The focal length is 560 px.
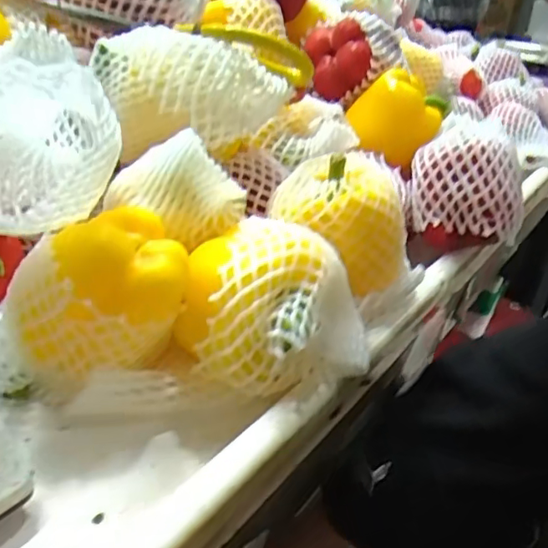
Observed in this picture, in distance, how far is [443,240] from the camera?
47.3 cm

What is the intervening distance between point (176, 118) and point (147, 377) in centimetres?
17.7

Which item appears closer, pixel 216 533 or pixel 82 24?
pixel 216 533

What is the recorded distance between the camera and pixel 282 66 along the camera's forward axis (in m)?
0.423

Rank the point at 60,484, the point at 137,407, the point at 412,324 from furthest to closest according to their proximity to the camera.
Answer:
1. the point at 412,324
2. the point at 137,407
3. the point at 60,484

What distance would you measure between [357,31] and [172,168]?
295mm

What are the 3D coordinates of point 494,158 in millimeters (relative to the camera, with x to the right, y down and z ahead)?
(178, -94, 455)

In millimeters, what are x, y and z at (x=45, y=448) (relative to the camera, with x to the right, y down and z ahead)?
(-119, 91, 294)

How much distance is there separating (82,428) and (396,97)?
0.382 meters

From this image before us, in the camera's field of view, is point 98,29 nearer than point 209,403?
No

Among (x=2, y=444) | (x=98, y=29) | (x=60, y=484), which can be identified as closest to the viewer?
(x=2, y=444)

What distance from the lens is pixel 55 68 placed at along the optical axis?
0.275 meters

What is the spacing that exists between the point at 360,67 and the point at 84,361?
405 mm

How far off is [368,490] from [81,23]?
42.0 cm

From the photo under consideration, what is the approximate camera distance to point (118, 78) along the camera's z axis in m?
0.389

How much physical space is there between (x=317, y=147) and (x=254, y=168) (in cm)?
7.7

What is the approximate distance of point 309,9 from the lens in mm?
653

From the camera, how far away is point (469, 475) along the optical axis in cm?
37.4

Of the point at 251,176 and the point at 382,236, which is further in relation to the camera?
the point at 251,176

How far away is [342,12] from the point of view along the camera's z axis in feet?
2.420

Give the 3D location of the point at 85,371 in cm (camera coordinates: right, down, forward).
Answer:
(-10.2, 5.3, 30.3)

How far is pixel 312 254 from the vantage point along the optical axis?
31.8 centimetres

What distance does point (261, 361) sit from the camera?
0.988 feet
